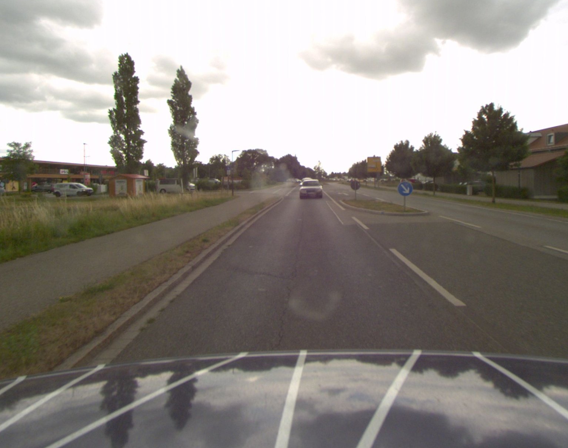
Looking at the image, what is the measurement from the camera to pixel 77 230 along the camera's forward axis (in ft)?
34.7

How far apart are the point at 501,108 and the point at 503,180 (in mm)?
13675

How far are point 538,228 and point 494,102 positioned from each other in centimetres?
1607

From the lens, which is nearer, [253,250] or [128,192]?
[253,250]

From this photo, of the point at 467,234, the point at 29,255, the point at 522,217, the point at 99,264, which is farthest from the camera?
the point at 522,217

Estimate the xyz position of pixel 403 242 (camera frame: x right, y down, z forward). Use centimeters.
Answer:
(294, 44, 821)

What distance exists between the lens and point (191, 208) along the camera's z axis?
743 inches

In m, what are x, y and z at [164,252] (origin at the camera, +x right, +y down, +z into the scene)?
(-2.70, 0.62, 8.06)

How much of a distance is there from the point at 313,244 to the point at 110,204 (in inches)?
992

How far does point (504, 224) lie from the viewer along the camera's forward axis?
36.0 ft

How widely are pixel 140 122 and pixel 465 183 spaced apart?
42.0 metres

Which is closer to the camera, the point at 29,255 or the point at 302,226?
the point at 29,255

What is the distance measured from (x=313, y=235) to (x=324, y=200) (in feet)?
44.5

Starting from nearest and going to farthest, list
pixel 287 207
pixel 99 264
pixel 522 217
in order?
pixel 99 264, pixel 522 217, pixel 287 207

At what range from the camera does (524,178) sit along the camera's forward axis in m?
29.6

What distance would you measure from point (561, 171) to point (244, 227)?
29.2 metres

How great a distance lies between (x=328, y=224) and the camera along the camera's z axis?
38.7 ft

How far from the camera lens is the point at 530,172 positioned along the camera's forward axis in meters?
28.6

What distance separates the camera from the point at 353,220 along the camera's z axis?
12388mm

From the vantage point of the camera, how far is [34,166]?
44032 millimetres

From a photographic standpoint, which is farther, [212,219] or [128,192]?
[128,192]

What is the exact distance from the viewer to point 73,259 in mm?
7884

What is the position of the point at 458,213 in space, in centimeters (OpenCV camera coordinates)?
(753, -45, 1410)
